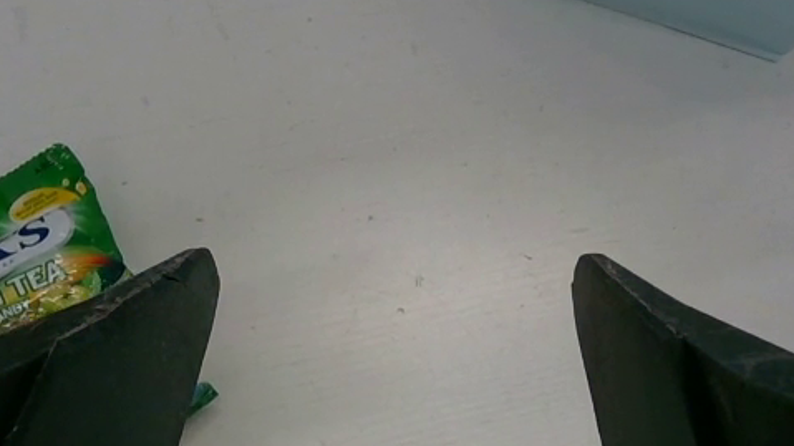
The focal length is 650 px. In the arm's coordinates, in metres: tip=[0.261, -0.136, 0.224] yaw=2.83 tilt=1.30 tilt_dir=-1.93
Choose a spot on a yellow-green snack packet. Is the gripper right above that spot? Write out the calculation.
Yellow-green snack packet: pixel (24, 249)
Spot straight below the gripper: (340, 383)
Gap right in the picture ~ -0.158 m
Gap up in the picture ~ 0.054 m
Picture right, in the arm's axes = (cos(yaw), sin(yaw)) = (cos(2.83), sin(2.83)) = (-0.952, 0.307)
Picture up, in the arm's axes = (-sin(yaw), cos(yaw)) = (-0.307, -0.952)
Move = gap right * picture right + gap up * picture up = -0.158 * (-0.952, 0.307) + 0.054 * (-0.307, -0.952) = (0.134, -0.100) m
Goal = tip + move = (0.261, -0.136) + (0.134, -0.100) = (0.395, -0.236) m
Distance to move = sqrt(0.134**2 + (-0.100)**2) = 0.167 m
Lined up (within 0.02 m)? 0.167 >= 0.02, so no
